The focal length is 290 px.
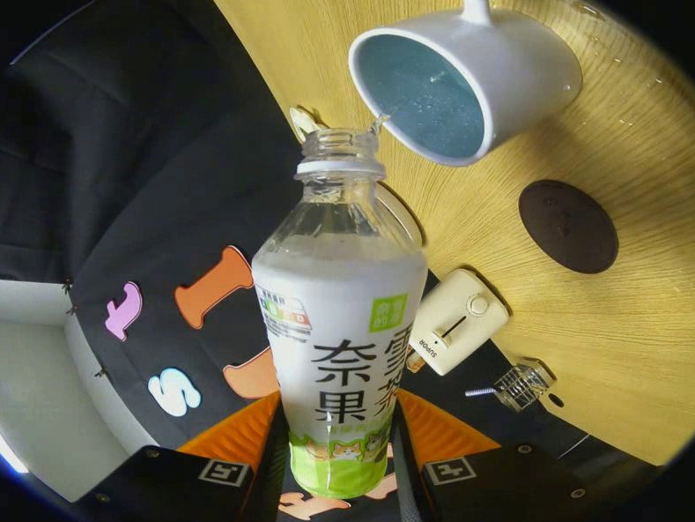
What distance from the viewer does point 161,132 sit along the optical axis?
96.7 centimetres

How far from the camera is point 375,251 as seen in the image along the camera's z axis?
83mm

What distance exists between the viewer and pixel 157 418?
812 mm

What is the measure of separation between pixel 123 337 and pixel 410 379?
1113mm

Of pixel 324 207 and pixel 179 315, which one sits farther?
pixel 179 315

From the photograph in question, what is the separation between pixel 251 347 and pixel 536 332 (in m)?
0.706

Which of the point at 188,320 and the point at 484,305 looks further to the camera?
the point at 188,320

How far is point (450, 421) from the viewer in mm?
101

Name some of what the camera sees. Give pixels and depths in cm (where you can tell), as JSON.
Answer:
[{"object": "dark coaster", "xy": [568, 225], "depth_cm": 18.8}, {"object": "uncapped bottle", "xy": [340, 314], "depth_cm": 7.9}, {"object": "cup", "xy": [473, 74]}, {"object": "table", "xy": [650, 323]}]

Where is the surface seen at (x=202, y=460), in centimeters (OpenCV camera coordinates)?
(-4.8, 7.6, 6.4)

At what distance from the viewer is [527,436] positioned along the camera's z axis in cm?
58.7

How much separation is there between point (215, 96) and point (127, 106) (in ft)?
1.319

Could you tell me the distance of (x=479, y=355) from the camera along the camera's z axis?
0.664m

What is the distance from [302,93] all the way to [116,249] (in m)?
1.087

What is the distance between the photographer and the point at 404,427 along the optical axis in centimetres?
10.1

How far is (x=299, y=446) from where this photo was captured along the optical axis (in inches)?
4.24

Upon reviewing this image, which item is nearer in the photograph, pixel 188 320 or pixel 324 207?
pixel 324 207

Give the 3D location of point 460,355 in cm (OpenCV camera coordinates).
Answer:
(16.9, 16.0, 38.6)
